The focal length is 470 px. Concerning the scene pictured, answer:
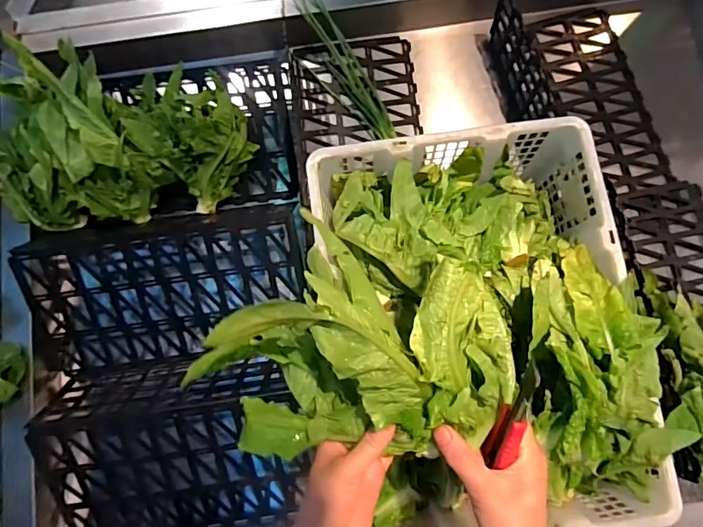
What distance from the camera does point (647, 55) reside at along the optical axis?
0.794m

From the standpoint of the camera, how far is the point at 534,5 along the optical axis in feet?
2.675

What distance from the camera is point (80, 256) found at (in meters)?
0.641

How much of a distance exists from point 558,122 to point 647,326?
0.851ft

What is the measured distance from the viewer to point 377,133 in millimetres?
735

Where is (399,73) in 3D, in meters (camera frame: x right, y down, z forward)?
(0.078, -0.305, 0.754)

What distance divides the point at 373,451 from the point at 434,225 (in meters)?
0.263

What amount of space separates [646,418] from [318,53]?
692mm

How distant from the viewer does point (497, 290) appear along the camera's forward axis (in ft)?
1.828

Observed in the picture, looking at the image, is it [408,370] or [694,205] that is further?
[694,205]

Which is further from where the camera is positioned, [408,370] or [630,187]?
[630,187]

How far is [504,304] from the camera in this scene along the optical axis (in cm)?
55.5

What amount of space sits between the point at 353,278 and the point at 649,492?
1.398 feet

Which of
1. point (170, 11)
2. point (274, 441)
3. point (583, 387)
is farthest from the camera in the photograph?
point (170, 11)

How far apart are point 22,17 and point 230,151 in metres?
0.431

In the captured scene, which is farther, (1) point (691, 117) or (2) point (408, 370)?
(1) point (691, 117)

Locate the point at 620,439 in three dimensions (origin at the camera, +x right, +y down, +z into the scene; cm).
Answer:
(27.6, 18.1, 46.7)

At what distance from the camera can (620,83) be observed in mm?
742

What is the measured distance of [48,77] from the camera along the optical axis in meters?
0.579

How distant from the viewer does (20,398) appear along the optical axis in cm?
63.7

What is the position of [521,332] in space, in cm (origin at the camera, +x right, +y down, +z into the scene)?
(20.2, 8.2, 54.5)

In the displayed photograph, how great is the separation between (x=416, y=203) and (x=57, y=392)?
1.839 ft

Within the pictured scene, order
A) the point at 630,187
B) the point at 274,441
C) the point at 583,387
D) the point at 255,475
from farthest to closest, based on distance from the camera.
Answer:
the point at 630,187
the point at 255,475
the point at 583,387
the point at 274,441
